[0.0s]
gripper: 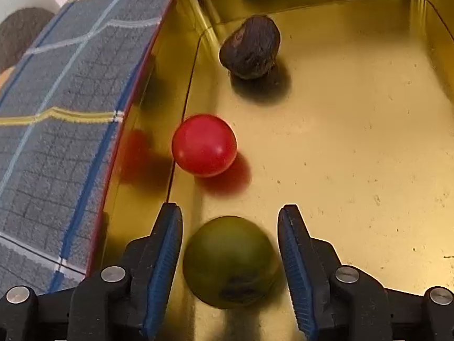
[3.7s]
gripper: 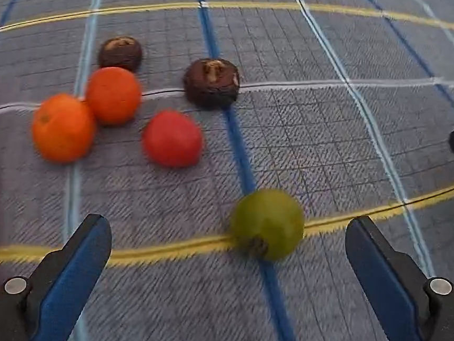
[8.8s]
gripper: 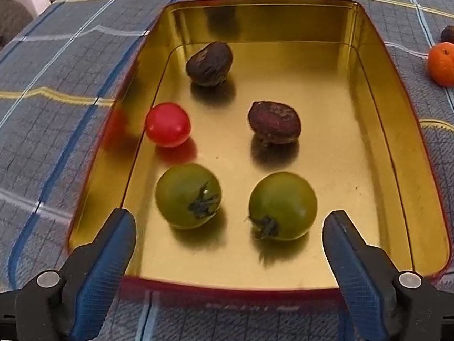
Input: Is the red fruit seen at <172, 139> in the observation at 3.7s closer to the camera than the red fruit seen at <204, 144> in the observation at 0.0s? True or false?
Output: False
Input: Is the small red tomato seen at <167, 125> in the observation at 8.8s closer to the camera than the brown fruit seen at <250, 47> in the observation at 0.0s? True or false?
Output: False
